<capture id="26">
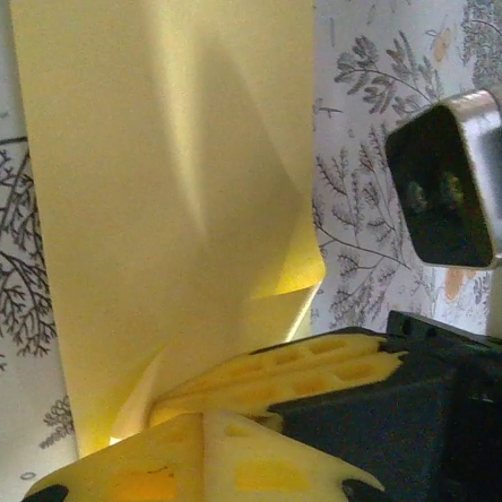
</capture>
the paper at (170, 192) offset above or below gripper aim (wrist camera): up 0.042 metres
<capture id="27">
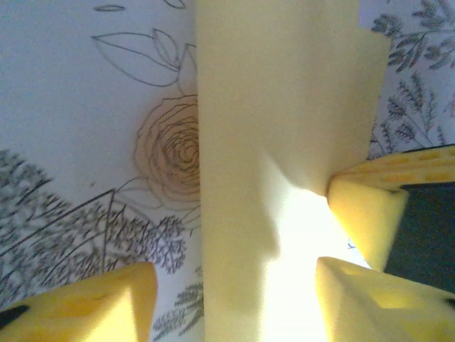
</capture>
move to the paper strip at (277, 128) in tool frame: right 0.017 metres, up 0.039 metres, forward 0.039 metres
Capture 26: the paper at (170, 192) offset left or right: left 0.008 metres
